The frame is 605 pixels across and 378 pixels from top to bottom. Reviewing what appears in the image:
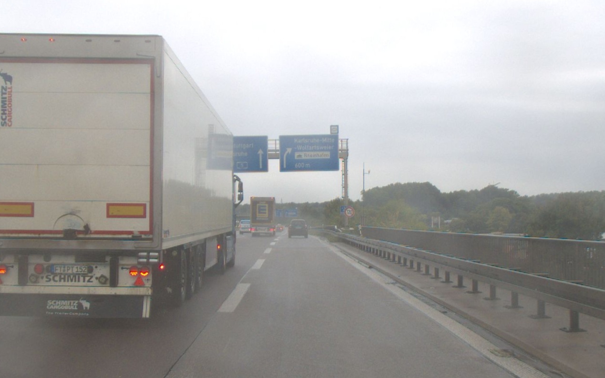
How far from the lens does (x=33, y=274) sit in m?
9.57

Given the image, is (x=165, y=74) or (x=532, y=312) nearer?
(x=165, y=74)

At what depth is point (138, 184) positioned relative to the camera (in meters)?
9.68

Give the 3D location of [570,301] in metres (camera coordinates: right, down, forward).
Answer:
(3.20, 1.28, 9.24)

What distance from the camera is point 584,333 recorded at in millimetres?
9564

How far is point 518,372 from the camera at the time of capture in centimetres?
786

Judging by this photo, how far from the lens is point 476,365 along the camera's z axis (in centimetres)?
840

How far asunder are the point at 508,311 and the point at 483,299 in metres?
1.92

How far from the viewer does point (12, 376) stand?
754 centimetres

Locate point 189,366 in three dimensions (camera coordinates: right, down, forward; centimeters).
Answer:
(-140, 210, 948)

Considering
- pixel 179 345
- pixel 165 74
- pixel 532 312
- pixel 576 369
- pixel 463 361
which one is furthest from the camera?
pixel 532 312

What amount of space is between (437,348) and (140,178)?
4.24 meters

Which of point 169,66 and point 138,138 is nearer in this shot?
point 138,138

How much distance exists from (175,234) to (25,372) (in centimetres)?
440

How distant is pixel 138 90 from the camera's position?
9.72 m

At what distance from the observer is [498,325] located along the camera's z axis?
10646 mm

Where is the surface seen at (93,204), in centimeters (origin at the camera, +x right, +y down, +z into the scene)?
(-264, 19, 969)

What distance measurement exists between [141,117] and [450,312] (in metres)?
6.03

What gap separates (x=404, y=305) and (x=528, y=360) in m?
5.43

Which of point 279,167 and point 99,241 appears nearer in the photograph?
point 99,241

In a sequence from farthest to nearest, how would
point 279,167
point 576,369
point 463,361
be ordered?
point 279,167 → point 463,361 → point 576,369

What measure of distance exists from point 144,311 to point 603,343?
18.1ft

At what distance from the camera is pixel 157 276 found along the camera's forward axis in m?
9.69
